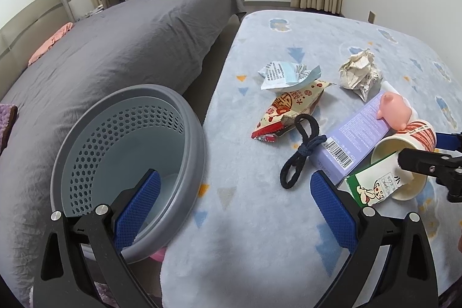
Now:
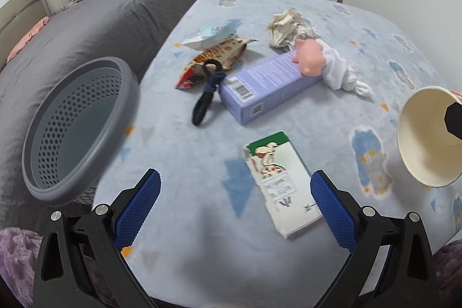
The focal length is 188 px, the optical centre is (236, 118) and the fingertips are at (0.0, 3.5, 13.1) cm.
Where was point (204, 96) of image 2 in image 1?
[296, 157]
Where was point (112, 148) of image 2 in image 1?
[185, 211]
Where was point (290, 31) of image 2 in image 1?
[365, 74]
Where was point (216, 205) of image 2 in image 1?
[310, 269]
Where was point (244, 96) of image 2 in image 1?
[344, 163]
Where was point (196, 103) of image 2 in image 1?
[284, 163]
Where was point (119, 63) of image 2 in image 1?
[173, 97]
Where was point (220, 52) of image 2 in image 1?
[301, 97]
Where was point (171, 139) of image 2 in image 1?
[258, 204]
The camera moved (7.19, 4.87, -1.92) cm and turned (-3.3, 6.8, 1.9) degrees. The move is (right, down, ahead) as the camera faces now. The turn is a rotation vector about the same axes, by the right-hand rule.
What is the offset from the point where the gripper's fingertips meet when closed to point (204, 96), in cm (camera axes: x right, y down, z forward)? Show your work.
In image 1: (296, 157)
Lens distortion: small
Corrected for the turn = (296, 157) rotated by (3.3, -6.8, -1.9) degrees = (273, 143)
Parallax in x = 273 - 204 = 69 px
Pixels from centre = 273 - 236 = 37 px
Depth = (focal length * move right - pixels from centre * move ahead) / parallax = (188 * 7.19 - 37 * (-1.92)) / 69 = (1351.72 - (-71.04)) / 69 = 1422.76 / 69 = 20.6 cm
Right of the camera = (x - centre x) * depth / focal length = (204 - 236) * 20.6 / 188 = -3.5 cm
Down from the camera = (y - centre y) * depth / focal length = (96 - 118) * 20.6 / 188 = -2.4 cm
Offset = (right, down, depth) - fingertips = (-3.5, -2.4, 20.6) - (0.0, 3.5, 13.1) = (-3.5, -5.9, 7.5) cm
If I closed now, would that point be between the fingertips? no
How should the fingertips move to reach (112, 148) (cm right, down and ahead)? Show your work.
In image 1: (185, 211)
Lens distortion: too large to triangulate
Estimated depth ~ 17.2 cm
Right of the camera ~ -13.7 cm
Down from the camera ~ 3.2 cm
Offset = (right, down, depth) - fingertips = (-13.7, 3.2, 17.2) - (0.0, 3.5, 13.1) = (-13.7, -0.3, 4.1) cm
If I closed now, would that point be between the fingertips? no
